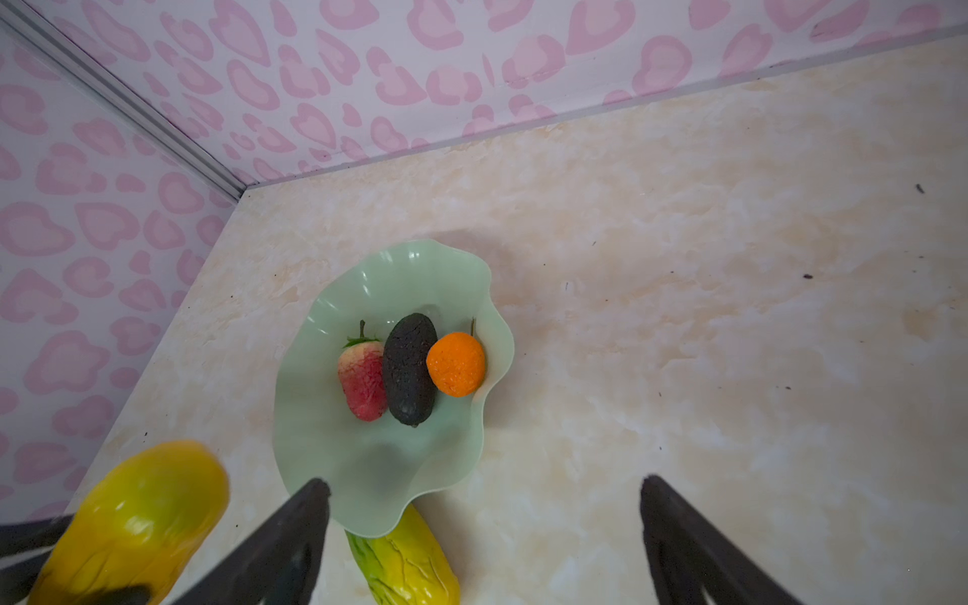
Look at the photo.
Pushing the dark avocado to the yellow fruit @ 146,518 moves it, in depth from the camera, closer
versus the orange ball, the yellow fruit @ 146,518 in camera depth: closer
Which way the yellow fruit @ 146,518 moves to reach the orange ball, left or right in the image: right.
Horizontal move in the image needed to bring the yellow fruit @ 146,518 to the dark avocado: right.
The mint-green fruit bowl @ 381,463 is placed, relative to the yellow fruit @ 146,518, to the right in this shot.
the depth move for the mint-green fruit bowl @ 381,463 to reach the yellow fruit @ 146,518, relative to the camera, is closer
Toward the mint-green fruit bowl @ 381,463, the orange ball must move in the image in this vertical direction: down.
